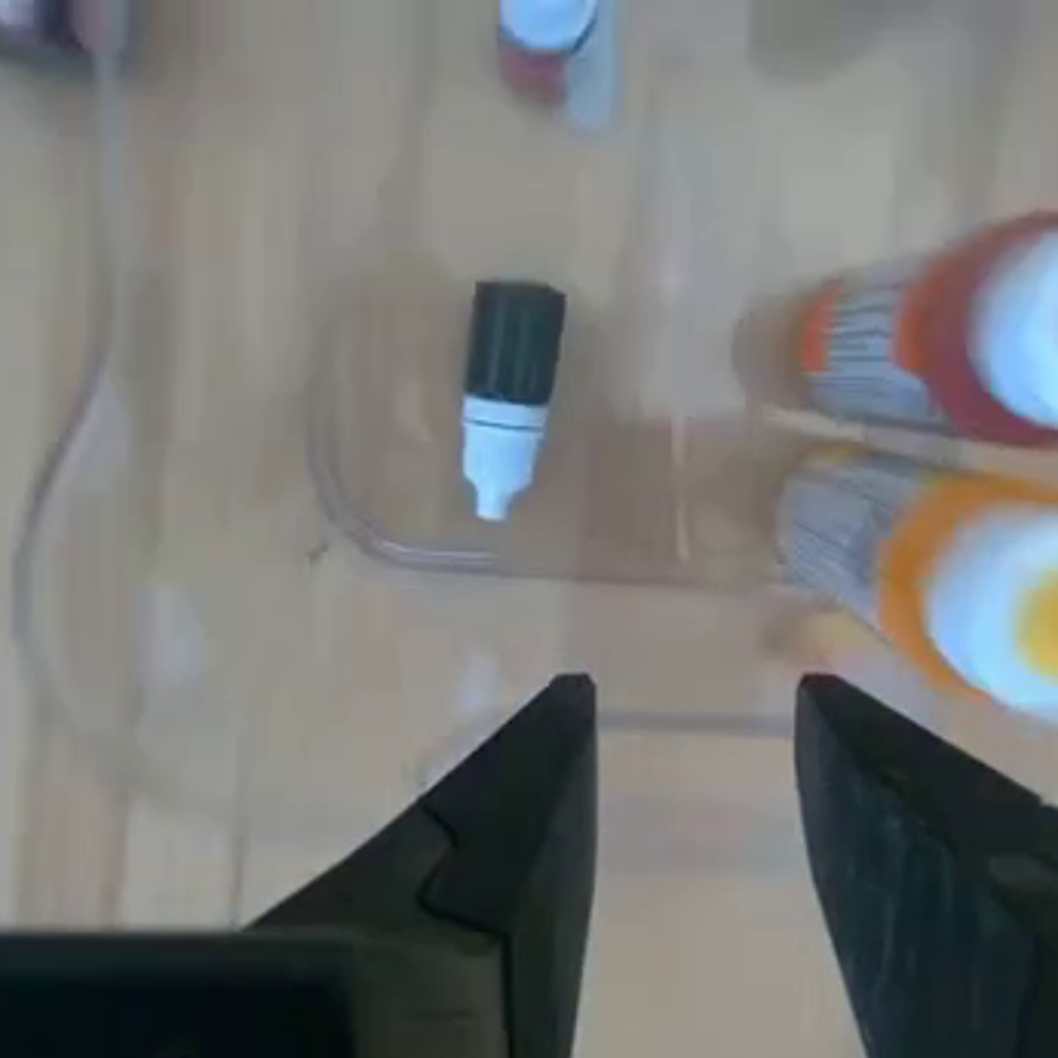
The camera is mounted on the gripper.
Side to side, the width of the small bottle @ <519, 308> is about 0.017 m.
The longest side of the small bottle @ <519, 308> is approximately 0.049 m.
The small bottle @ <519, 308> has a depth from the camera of 0.198 m.
